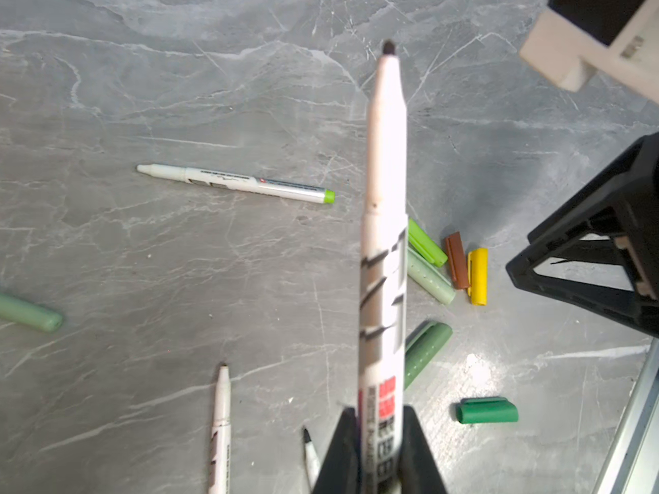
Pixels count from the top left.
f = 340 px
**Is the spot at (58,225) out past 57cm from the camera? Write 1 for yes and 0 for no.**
0

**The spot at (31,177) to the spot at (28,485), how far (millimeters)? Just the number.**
160

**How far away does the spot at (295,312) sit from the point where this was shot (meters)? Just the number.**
0.237

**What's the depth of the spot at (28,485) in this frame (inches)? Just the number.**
7.9

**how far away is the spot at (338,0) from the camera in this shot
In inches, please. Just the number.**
12.3

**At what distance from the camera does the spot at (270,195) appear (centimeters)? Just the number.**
25.6

